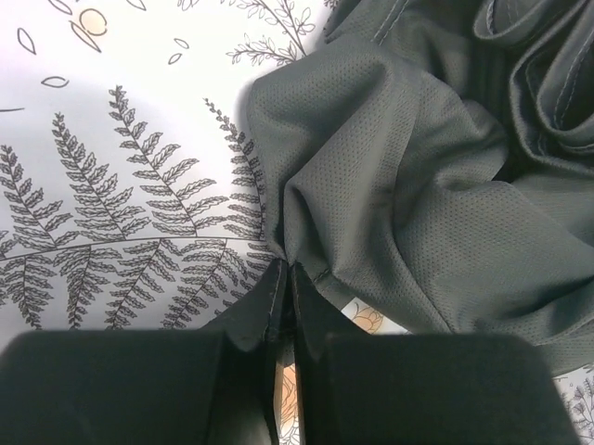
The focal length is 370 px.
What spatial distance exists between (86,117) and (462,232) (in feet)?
0.415

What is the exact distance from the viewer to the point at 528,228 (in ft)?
0.387

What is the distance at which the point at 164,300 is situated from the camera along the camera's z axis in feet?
0.453

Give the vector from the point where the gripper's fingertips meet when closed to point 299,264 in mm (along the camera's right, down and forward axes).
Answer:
(5, -4, -14)

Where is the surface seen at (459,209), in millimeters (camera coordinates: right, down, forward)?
(55, -5, 117)

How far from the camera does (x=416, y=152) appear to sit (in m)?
0.133

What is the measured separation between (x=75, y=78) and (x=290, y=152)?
7.2cm

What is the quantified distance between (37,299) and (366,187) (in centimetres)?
11.8

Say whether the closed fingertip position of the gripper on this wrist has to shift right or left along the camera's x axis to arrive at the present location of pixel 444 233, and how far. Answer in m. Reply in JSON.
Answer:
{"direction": "right", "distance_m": 0.053}

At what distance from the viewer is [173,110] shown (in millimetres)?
123

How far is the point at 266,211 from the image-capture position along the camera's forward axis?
139mm

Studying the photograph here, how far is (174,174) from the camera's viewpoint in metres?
0.128

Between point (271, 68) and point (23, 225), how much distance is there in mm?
98

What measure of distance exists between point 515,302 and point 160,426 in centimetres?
14.3

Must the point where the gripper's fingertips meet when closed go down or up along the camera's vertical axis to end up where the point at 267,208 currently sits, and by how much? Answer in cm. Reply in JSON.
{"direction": "up", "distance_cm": 2.5}

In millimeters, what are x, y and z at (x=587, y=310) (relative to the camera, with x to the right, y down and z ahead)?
(104, 29, 125)

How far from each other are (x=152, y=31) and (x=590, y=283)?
175mm

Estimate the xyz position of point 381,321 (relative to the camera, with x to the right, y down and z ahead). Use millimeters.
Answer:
(46, 47, 180)

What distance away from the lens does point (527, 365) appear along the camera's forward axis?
3.1 centimetres

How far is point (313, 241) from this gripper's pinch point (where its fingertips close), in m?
0.018

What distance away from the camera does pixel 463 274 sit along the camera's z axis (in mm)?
126

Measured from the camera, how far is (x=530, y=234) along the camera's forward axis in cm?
11.9
